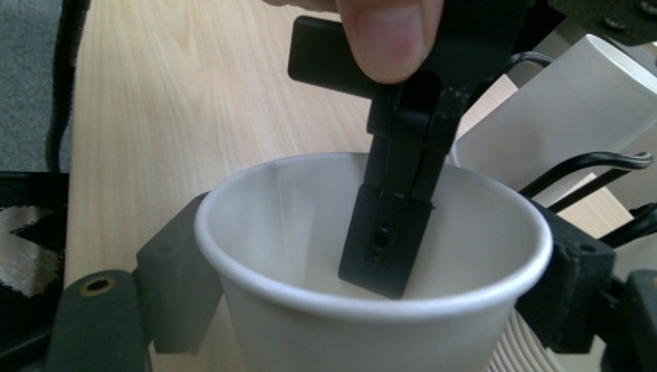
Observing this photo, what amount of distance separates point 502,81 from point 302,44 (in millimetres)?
558

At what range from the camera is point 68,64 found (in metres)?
0.216

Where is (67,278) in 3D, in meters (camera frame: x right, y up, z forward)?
(-0.116, -0.041, 0.149)

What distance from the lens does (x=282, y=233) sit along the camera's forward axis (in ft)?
0.319

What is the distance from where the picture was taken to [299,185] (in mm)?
98

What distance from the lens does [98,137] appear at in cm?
19.7

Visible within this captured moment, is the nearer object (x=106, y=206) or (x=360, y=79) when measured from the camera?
(x=360, y=79)

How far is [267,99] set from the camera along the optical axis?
27.8cm

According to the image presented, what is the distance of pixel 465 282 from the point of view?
0.284ft

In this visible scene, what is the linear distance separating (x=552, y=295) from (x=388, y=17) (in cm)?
6.2

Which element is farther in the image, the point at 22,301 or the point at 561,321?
the point at 22,301

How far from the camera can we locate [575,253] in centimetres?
6.3

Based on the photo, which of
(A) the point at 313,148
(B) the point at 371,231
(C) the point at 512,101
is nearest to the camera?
(B) the point at 371,231

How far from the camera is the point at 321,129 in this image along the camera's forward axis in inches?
11.16

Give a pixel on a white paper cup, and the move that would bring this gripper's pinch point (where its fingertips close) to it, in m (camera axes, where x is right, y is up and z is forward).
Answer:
[369, 334], offset (-0.003, -0.014, -0.065)

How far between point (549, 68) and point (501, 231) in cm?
14.6

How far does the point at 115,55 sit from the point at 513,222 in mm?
274

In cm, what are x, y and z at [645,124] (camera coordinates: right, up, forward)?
(15.2, 2.9, 16.0)
